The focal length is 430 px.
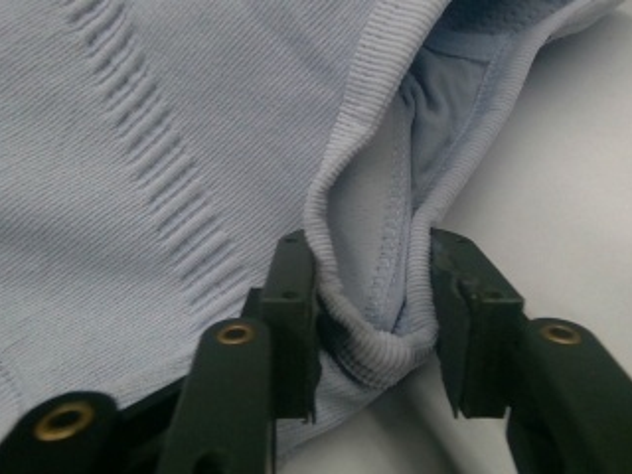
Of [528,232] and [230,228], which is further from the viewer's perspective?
[528,232]

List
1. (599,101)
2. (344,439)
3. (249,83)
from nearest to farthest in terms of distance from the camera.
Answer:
1. (344,439)
2. (249,83)
3. (599,101)

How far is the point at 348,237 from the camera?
98 millimetres

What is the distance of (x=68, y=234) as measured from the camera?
10.0 centimetres

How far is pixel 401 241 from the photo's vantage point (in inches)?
3.81

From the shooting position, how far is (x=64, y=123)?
0.10m

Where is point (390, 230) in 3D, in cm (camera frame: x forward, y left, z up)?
(9.9, -1.7, 0.2)

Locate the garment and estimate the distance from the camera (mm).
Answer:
(66, 178), 101 mm

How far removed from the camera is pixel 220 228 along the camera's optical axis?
100 mm

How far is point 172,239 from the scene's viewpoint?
10.0 centimetres

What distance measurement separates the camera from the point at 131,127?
106 mm

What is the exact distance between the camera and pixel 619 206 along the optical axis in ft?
0.39

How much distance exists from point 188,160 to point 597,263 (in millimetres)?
110

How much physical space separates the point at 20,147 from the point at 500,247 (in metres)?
0.12

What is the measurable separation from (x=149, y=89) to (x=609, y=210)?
12.9 cm

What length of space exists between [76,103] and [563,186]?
13.4 cm

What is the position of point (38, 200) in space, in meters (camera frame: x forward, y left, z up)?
(0.100, 0.063, 0.008)

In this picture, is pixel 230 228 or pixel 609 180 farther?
pixel 609 180
